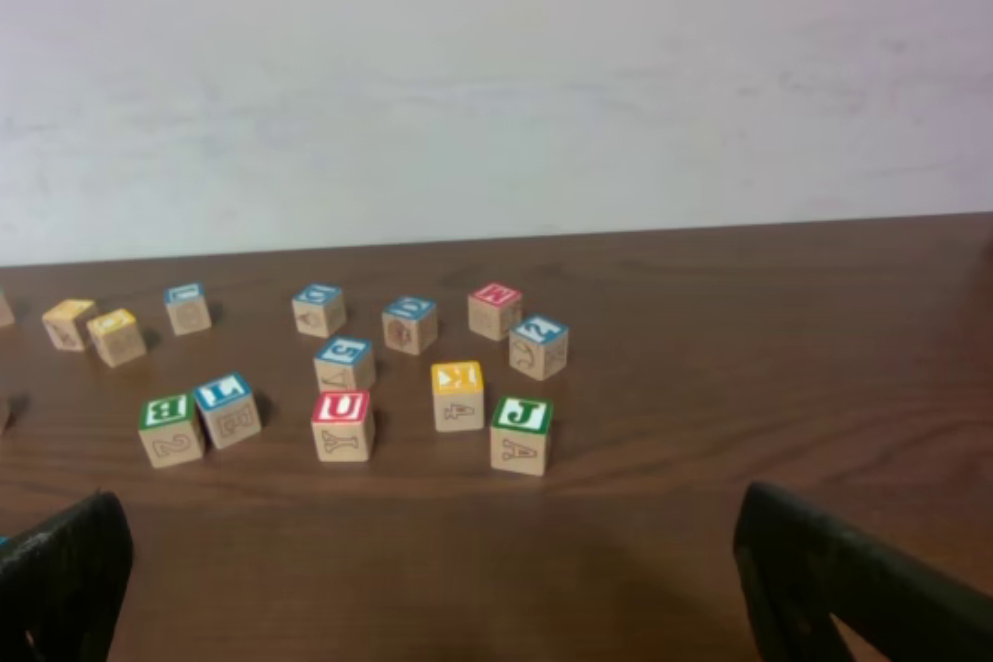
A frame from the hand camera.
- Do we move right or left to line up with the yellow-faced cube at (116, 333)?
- left
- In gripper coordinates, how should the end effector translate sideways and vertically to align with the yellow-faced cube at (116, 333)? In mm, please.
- Move 232mm to the left and 118mm down.
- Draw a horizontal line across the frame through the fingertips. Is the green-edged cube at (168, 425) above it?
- Yes.
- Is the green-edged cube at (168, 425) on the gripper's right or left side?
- Easy: left.
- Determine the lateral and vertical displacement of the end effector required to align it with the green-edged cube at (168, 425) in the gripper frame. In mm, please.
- Move the gripper 149mm to the left and 123mm down.
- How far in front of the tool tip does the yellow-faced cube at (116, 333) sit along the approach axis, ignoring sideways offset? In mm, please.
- About 331mm.
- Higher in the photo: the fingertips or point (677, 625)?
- In the photo, the fingertips appear higher than point (677, 625).
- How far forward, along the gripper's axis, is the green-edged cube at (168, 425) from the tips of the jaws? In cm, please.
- Roughly 21.7cm ahead of the tips.
